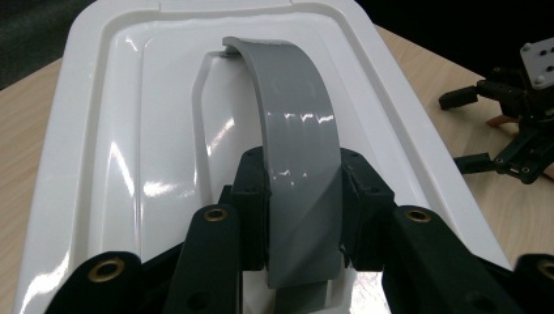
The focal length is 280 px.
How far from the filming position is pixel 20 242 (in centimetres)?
23.8

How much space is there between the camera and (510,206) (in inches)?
11.95

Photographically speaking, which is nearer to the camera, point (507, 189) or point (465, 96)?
point (507, 189)

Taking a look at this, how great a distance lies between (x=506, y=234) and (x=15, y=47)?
167.0cm

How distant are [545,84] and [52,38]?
1605 millimetres

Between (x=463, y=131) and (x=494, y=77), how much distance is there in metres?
0.069

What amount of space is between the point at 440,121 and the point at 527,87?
4.06 inches

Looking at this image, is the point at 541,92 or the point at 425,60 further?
the point at 425,60

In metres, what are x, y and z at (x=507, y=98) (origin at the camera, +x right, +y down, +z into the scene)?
(0.252, -0.063, 0.305)

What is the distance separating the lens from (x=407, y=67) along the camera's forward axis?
406mm

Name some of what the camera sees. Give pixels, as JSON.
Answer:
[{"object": "lid", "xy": [98, 144]}, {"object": "grey handle", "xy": [297, 164]}]

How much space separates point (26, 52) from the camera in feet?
3.805

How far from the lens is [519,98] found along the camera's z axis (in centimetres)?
29.3

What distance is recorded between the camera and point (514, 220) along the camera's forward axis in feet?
0.969

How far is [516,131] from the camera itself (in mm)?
363

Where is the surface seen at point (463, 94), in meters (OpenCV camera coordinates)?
(0.227, -0.074, 0.339)

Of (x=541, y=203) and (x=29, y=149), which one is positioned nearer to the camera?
(x=29, y=149)

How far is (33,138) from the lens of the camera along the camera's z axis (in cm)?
28.8
